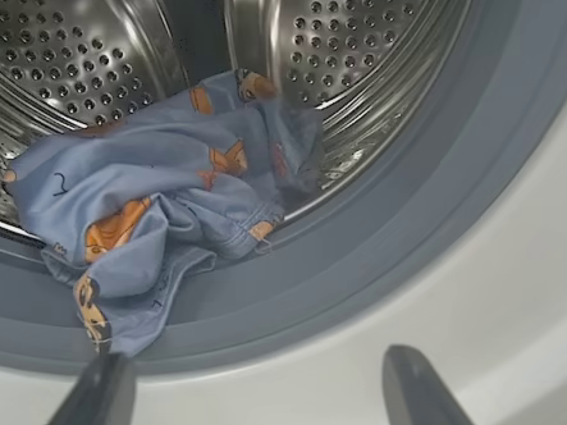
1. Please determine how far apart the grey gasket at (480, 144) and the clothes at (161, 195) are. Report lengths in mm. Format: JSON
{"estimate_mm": 124}
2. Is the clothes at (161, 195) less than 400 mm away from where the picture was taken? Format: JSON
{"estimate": true}
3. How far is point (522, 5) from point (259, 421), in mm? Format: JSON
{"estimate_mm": 189}
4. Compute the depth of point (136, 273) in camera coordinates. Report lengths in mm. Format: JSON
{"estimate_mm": 234}
